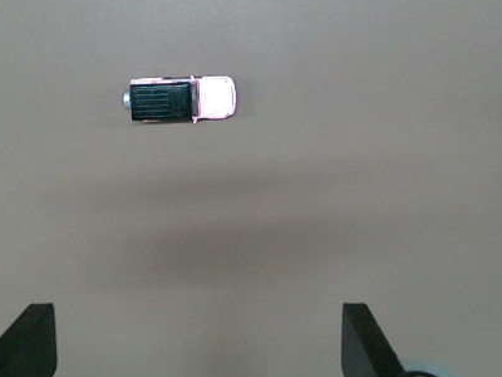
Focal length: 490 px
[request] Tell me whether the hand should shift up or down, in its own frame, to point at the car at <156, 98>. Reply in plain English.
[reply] For pointing at the car at <156, 98>, the required vertical shift in gripper coordinates is up.
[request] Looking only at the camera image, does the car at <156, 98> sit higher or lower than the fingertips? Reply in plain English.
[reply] In the camera image, the car at <156, 98> appears higher than the fingertips.
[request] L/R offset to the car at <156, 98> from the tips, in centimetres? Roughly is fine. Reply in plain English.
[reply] The horizontal offset in the image from the tool tip to the car at <156, 98> is 8cm left.
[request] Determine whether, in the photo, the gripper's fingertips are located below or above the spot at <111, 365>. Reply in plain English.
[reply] In the photo, the gripper's fingertips are above the spot at <111, 365>.
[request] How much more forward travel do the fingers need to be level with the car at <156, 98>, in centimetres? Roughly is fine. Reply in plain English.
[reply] The gripper's remaining advance to be level with the car at <156, 98> is 41cm.
